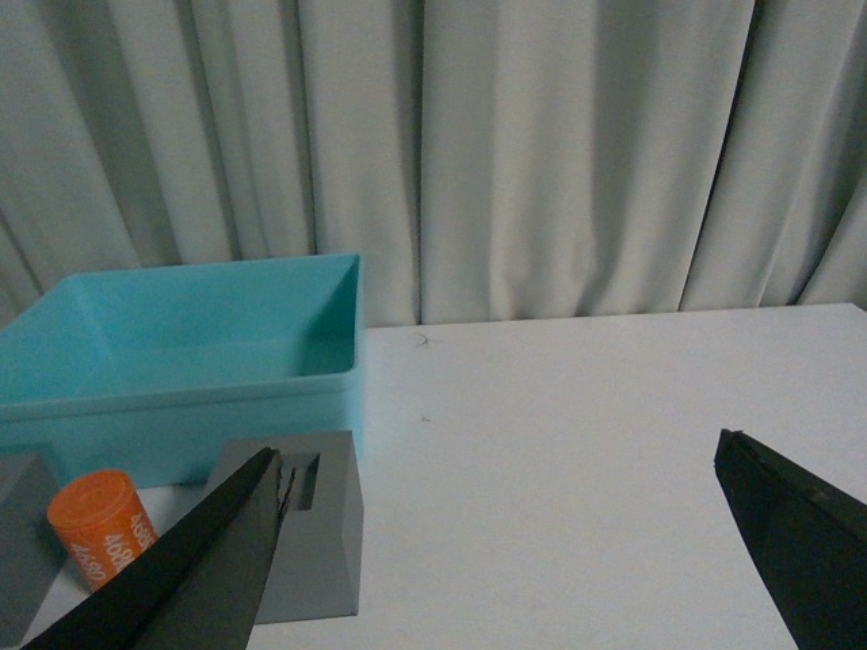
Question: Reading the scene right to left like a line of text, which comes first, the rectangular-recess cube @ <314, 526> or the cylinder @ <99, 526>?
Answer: the rectangular-recess cube

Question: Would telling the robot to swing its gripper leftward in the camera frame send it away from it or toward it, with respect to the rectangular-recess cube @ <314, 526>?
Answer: toward it

